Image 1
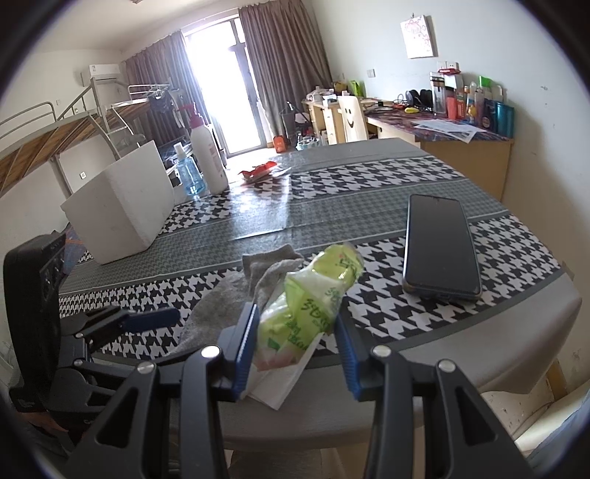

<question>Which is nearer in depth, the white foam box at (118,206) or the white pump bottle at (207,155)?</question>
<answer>white foam box</answer>
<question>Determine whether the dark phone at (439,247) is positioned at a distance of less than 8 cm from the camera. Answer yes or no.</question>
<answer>No.</answer>
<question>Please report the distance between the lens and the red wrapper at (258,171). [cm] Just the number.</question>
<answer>42.8</answer>
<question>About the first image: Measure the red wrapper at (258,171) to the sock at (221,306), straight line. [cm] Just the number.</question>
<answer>31.4</answer>
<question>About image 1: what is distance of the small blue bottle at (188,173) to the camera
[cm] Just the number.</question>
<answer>45.4</answer>
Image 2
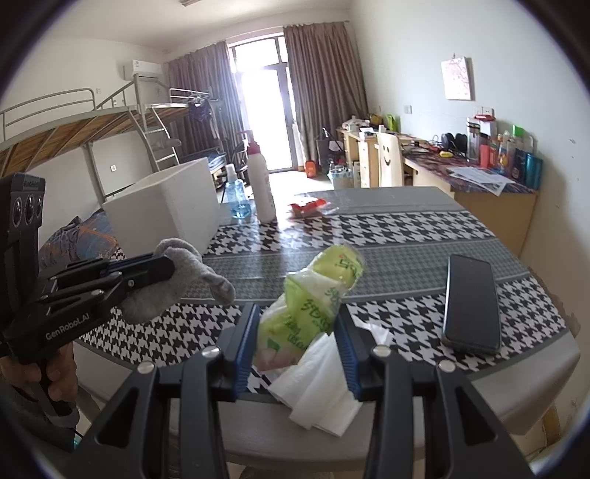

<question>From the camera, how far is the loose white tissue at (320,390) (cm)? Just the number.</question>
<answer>16.2</answer>
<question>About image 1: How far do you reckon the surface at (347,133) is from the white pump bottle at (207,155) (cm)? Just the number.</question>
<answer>111.2</answer>
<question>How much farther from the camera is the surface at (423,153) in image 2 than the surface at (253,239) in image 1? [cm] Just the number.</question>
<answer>69.0</answer>
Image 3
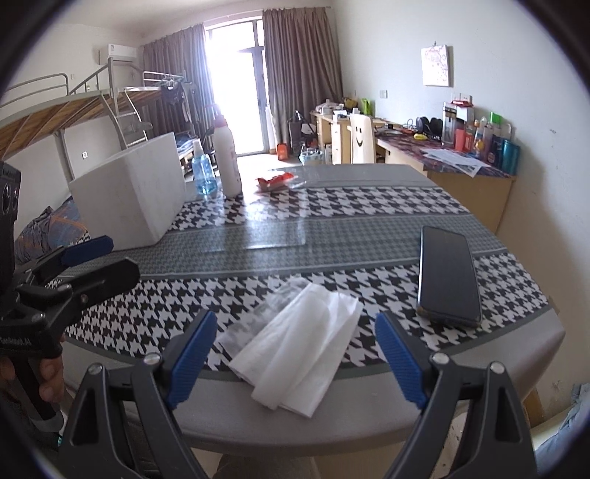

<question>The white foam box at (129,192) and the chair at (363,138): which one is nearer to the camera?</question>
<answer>white foam box</answer>
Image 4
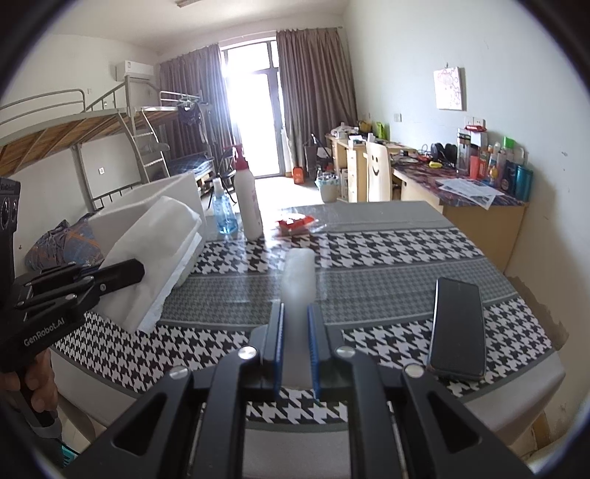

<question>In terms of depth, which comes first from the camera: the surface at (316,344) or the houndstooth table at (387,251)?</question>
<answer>surface at (316,344)</answer>
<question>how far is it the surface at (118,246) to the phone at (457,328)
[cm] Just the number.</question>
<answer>35.6</answer>
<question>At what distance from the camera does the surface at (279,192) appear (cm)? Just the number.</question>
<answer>318.2</answer>
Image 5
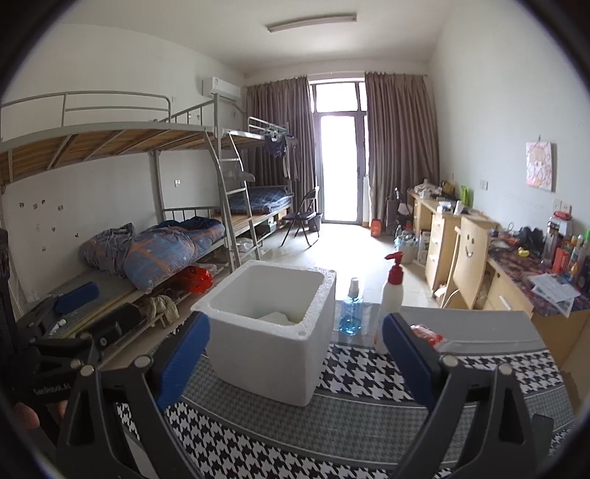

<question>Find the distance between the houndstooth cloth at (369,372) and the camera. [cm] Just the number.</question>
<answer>34.7</answer>
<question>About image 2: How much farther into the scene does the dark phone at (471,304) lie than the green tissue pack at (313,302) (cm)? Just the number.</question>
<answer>9.2</answer>
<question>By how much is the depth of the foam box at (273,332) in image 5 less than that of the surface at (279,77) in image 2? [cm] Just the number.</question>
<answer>278.9</answer>
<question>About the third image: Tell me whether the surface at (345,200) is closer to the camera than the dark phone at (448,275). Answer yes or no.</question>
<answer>No.</answer>
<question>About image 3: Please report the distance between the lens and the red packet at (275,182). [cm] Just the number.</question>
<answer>43.8</answer>
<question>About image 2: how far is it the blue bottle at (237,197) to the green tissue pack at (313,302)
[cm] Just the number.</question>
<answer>45.1</answer>
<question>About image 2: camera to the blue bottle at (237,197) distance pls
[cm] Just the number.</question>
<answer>50.8</answer>
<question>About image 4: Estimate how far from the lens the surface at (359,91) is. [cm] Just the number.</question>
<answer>274.2</answer>
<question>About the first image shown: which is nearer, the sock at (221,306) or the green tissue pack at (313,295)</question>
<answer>green tissue pack</answer>
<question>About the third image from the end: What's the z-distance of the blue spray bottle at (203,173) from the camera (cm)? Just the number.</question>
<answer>46.0</answer>
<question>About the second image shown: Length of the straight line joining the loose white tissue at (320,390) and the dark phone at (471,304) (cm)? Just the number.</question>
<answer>19.8</answer>
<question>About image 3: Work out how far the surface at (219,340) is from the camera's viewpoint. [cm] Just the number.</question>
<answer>19.1</answer>
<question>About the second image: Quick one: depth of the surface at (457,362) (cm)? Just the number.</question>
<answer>16.3</answer>
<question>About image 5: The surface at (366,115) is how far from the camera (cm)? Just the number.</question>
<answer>319.3</answer>
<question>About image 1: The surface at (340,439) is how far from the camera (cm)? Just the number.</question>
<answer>10.4</answer>
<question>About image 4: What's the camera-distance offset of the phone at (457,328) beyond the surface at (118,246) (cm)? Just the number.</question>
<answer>7.4</answer>
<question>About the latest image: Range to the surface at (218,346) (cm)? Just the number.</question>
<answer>29.1</answer>
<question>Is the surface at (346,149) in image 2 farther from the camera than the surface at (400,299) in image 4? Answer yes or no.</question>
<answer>Yes.</answer>
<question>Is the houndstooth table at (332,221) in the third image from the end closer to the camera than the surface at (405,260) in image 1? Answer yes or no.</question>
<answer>No.</answer>
